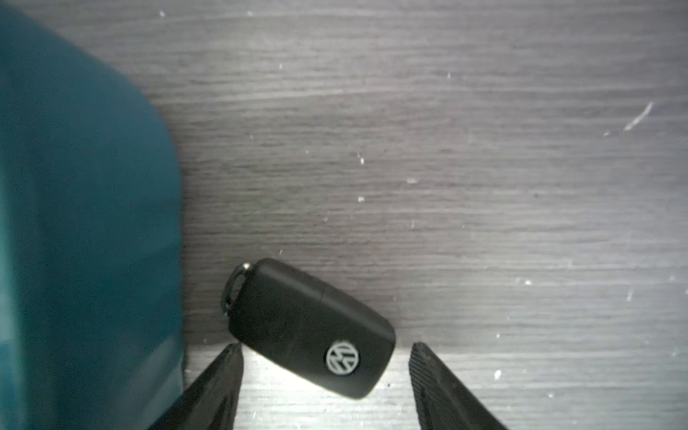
<question>So how far away from us is the car key in this picture (millimeters)? Just the number.</question>
<answer>92</answer>
<question>Actual length of the car key, please. Measure in millimeters. Just the number.</question>
<answer>73</answer>
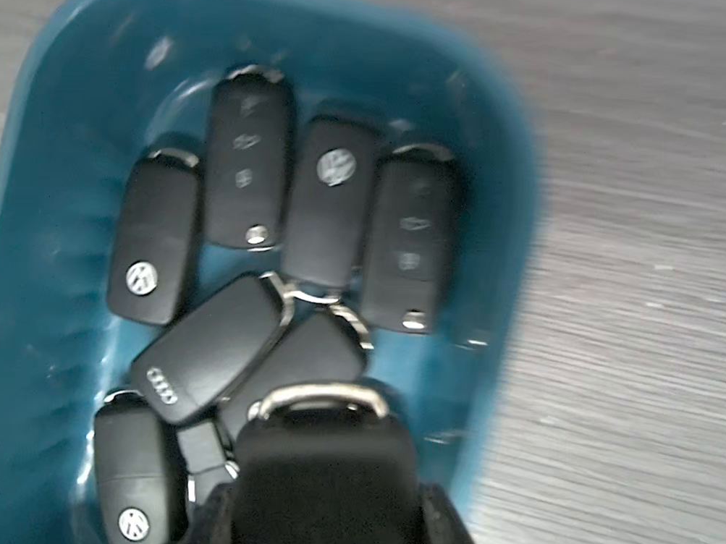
<question>So how far away from us is the black VW key near [331, 189] in this picture (millimeters)? Just the number.</question>
<answer>185</answer>
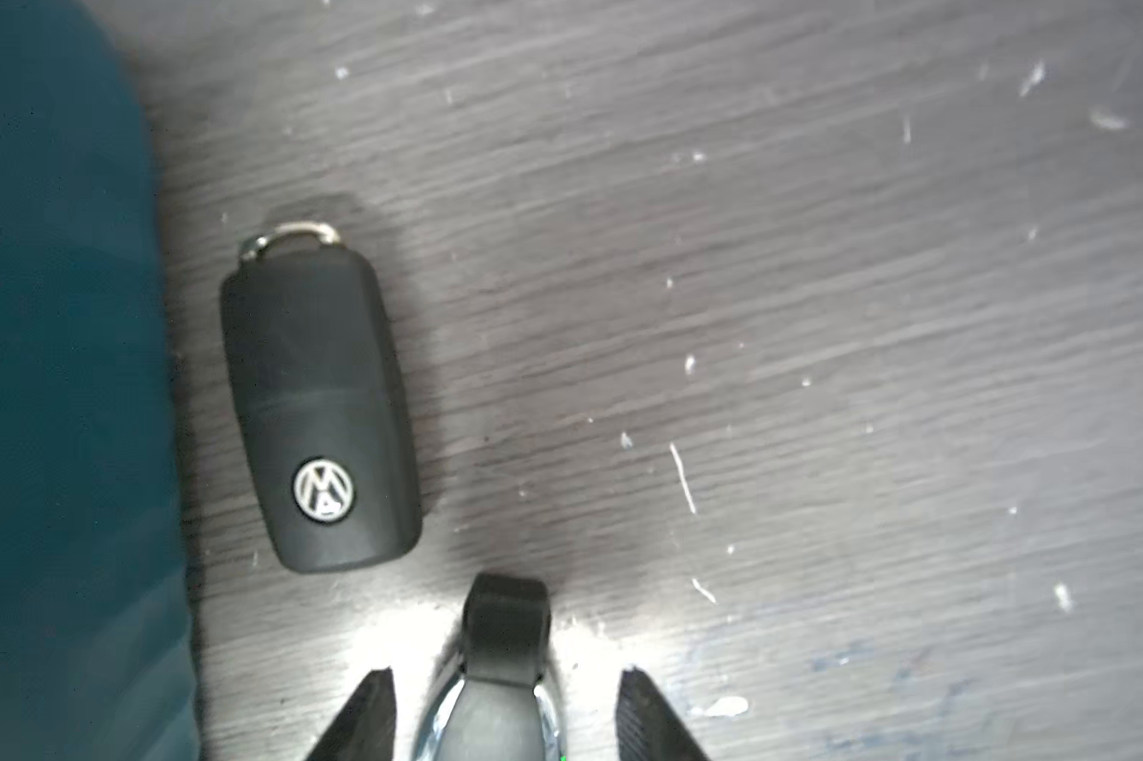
<question>So how far away from us is the chrome-edged fob near [490, 756] in this picture (millimeters)? Just the number.</question>
<answer>107</answer>
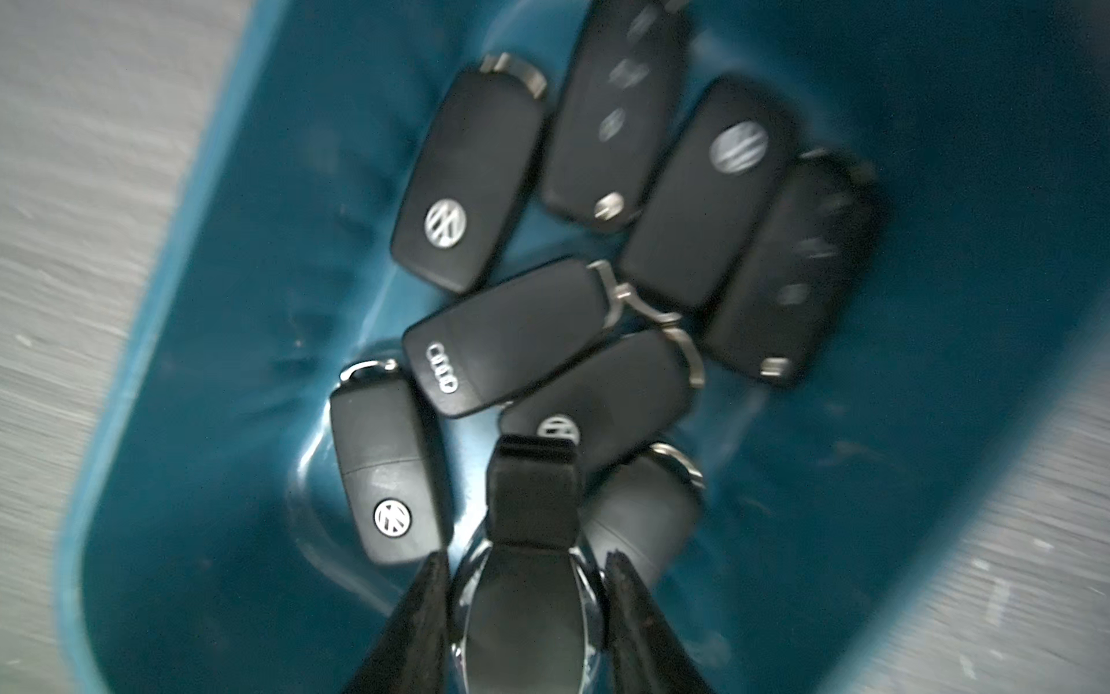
<question>So how far away from us is the chrome-rimmed car key near [499, 340] in this picture (millimeters)? Just the number.</question>
<answer>117</answer>
